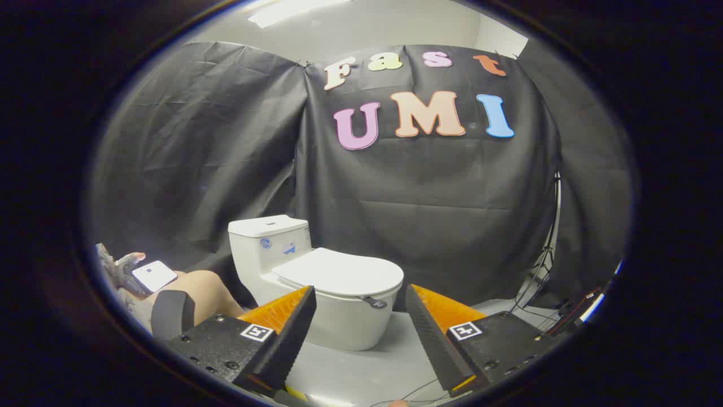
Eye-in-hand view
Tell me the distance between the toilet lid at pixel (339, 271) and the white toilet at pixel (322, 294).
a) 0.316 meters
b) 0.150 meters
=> b
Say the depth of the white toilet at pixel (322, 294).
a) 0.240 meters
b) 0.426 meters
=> b
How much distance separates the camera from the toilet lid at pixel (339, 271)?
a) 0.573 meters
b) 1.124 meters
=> a
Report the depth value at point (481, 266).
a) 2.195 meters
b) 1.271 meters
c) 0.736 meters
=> c
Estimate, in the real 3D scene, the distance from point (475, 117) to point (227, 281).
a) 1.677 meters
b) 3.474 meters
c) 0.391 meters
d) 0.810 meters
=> a
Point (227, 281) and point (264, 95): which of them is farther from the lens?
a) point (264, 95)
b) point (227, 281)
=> a
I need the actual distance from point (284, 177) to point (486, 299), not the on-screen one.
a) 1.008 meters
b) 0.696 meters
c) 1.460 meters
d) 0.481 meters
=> c
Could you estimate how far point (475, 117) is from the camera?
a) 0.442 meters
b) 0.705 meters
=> b
